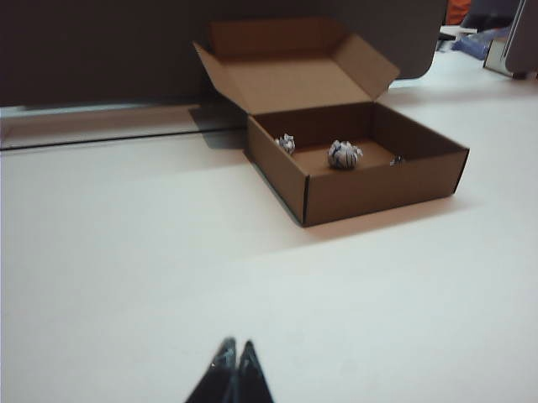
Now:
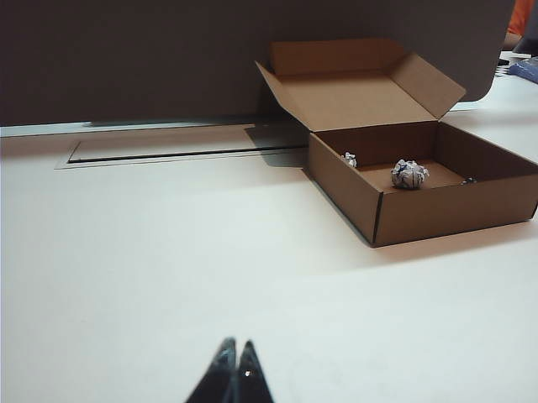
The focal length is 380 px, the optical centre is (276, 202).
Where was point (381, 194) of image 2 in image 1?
[307, 178]
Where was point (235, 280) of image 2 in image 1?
[168, 265]
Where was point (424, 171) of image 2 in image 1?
[358, 151]
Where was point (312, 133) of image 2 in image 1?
[250, 116]
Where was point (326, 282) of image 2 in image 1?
[256, 263]
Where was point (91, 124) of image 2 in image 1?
[25, 108]
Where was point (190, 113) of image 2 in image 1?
[131, 95]
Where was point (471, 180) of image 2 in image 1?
[399, 159]
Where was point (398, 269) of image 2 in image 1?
[324, 247]
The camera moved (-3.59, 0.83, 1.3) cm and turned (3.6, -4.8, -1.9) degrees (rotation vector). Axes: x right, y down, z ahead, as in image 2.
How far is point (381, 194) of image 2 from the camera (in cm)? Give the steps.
Match in image 1: (307, 178)
Lens distortion: small
Corrected for the turn = (307, 178) rotated by (-3.6, 4.8, 1.9) degrees = (340, 203)
Shift in x = 340 - 381 = -41 px
Pixels from centre = 340 - 276 = 64 px
Depth = (focal length * move right - pixels from centre * move ahead) / shift = (380 * (-3.59) - 64 * 1.3) / (-41) = (-1364.2 - 83.2) / (-41) = -1447.4 / (-41) = 35.3 cm
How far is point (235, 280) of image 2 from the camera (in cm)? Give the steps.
Match in image 1: (168, 265)
Lens distortion: small
Corrected for the turn = (168, 265) rotated by (-3.6, 4.8, 1.9) degrees = (198, 285)
Shift in x = 198 - 235 = -37 px
Pixels from centre = 198 - 276 = -78 px
Depth = (focal length * move right - pixels from centre * move ahead) / shift = (380 * (-3.59) - (-78) * 1.3) / (-37) = (-1364.2 - (-101.4)) / (-37) = -1262.8 / (-37) = 34.1 cm
